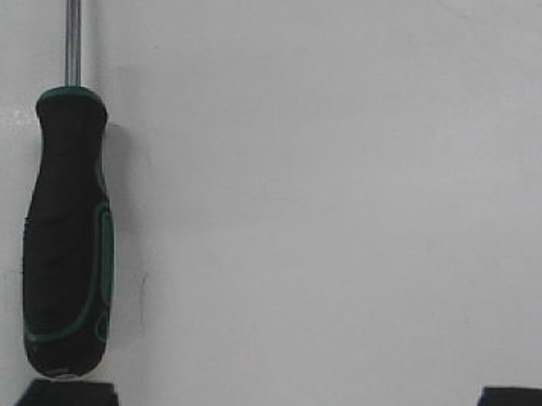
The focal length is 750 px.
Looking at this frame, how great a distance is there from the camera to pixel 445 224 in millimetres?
284

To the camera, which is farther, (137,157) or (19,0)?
(19,0)

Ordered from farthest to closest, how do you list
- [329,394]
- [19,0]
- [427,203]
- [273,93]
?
[19,0] → [273,93] → [427,203] → [329,394]

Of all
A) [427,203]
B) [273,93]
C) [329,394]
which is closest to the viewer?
[329,394]

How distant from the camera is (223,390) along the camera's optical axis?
268mm

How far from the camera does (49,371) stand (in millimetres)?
269

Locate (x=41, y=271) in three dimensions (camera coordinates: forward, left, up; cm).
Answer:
(27.0, 8.1, -2.4)

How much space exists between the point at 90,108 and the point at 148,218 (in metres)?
0.048

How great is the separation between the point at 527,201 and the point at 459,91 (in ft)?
0.174

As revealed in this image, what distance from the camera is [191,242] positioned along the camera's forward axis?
0.289 m

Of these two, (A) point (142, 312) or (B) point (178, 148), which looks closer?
(A) point (142, 312)

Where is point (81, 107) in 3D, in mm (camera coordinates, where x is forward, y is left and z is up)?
(295, 72, 37)

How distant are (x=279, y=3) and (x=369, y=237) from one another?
111 mm

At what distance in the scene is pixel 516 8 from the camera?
31.6 cm

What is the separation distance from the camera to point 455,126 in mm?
298

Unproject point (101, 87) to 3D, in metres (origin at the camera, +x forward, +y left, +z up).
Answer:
(0.316, 0.069, 0.047)

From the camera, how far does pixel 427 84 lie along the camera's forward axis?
306 millimetres

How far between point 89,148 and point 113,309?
0.203ft

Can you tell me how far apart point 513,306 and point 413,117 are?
8.4 centimetres

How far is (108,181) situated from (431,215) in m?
0.126

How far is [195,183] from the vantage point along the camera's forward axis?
11.73 inches

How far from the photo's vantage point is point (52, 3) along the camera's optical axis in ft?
1.092

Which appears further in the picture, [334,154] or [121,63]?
[121,63]
